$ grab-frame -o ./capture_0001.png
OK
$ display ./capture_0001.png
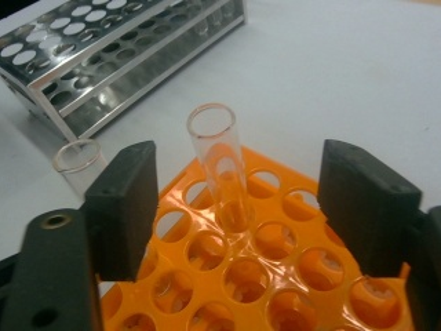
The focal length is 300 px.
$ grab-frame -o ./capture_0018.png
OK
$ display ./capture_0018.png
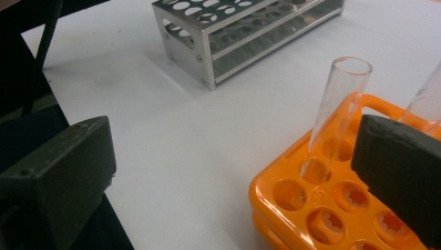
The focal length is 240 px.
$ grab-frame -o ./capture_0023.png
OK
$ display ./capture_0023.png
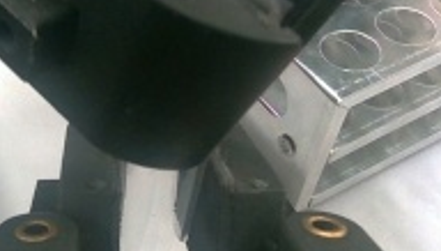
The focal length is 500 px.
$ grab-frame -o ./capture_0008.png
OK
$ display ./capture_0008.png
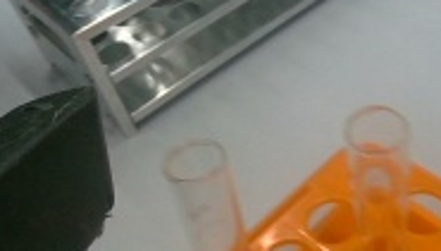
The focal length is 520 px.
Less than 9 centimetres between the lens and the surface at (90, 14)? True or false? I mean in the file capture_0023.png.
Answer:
true
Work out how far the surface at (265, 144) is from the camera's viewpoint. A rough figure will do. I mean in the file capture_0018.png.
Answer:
~22 centimetres
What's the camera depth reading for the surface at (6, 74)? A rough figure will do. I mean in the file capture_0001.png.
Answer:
~23 centimetres
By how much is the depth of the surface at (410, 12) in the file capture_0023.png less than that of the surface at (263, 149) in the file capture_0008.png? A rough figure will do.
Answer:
9 centimetres
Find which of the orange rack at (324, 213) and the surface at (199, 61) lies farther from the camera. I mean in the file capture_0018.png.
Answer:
the surface at (199, 61)
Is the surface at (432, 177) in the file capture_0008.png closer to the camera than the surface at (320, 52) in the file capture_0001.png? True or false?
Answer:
true
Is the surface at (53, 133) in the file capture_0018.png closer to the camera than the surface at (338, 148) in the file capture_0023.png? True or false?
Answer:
false
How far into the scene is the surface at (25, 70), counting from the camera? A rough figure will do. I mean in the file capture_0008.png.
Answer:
~38 centimetres
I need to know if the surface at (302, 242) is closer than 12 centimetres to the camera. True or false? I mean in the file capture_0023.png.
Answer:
true
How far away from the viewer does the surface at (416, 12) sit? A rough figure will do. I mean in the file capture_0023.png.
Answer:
~19 centimetres
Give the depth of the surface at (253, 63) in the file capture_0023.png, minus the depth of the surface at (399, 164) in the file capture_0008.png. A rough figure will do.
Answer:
-5 centimetres
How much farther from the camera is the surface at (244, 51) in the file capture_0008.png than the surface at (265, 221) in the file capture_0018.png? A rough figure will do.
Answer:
21 centimetres
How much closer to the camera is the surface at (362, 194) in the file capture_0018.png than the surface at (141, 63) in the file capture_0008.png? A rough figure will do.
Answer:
16 centimetres
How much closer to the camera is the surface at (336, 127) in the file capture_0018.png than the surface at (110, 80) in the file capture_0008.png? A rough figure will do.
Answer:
17 centimetres
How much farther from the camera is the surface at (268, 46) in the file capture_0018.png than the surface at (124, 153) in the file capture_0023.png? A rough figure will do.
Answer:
22 centimetres
